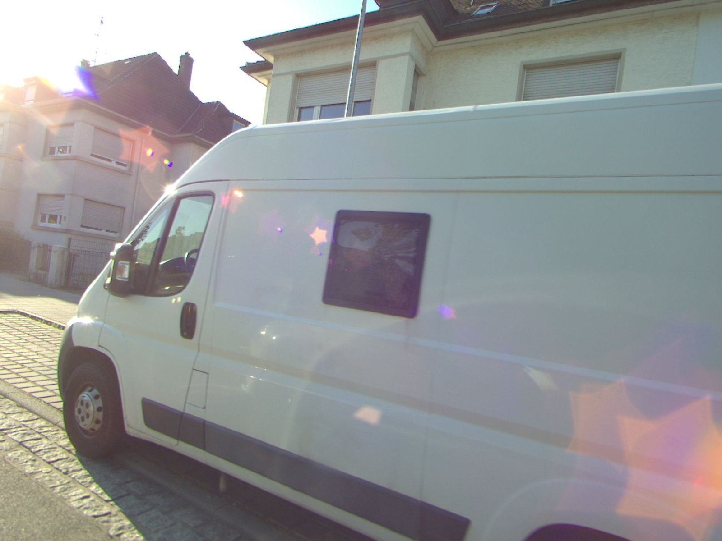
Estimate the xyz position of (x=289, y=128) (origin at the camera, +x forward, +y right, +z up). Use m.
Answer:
(2.67, -0.43, 0.81)

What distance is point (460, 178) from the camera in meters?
2.05

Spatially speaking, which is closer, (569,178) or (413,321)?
(569,178)

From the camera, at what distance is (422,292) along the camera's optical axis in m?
2.01

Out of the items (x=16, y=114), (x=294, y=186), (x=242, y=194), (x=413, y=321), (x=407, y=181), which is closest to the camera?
(x=413, y=321)

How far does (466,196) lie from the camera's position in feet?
6.77

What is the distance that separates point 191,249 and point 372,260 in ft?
4.05

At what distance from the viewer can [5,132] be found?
20941 mm

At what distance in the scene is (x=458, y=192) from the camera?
6.78ft

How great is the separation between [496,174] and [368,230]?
2.21ft

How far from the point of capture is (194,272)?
2.79 meters

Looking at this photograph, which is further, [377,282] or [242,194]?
[242,194]

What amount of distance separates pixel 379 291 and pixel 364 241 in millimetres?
287

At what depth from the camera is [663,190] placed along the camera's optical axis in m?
1.69

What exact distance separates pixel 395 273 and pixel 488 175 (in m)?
0.61

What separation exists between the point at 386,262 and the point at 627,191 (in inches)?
41.8

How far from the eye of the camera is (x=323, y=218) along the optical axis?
2.41 meters

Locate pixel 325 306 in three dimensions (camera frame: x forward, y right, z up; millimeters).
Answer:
(2299, -183, -180)

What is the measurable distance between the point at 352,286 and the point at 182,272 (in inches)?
49.2

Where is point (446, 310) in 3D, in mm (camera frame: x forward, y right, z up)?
(2020, 389, -178)

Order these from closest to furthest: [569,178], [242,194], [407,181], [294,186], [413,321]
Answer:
[569,178]
[413,321]
[407,181]
[294,186]
[242,194]

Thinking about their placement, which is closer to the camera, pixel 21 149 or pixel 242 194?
pixel 242 194

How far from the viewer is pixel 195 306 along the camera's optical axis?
8.77 feet
